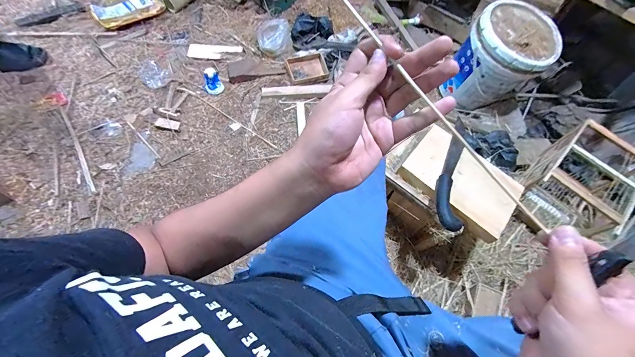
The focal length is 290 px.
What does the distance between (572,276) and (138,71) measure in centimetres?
138.4

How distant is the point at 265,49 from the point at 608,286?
1.294 metres

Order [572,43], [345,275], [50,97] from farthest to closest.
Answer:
[572,43], [50,97], [345,275]

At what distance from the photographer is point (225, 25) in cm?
135.6

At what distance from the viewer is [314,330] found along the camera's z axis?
0.264m

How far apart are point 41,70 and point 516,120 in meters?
1.852

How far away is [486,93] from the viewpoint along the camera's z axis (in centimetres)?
116.6

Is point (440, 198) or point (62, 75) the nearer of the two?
point (440, 198)

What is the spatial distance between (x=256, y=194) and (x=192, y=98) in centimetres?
97.2

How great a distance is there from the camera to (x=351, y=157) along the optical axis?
271 millimetres

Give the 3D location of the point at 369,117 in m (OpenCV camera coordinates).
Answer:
(0.051, -0.060, 0.284)

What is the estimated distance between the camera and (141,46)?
3.999ft

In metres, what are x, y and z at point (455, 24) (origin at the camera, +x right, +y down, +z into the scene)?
(0.656, -0.731, 1.375)

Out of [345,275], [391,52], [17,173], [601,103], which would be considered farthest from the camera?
[601,103]

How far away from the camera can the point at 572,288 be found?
209mm

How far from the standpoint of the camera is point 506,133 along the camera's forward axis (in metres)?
1.150

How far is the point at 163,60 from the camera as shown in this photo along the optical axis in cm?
120.4

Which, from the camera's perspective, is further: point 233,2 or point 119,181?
point 233,2

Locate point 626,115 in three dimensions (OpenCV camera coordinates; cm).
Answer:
(118.8, -24.3, 111.8)

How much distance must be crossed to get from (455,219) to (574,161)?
2.554ft

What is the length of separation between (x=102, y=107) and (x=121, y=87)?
11.6 cm

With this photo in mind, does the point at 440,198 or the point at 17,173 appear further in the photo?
the point at 17,173

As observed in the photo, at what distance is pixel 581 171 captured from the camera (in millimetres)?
1070
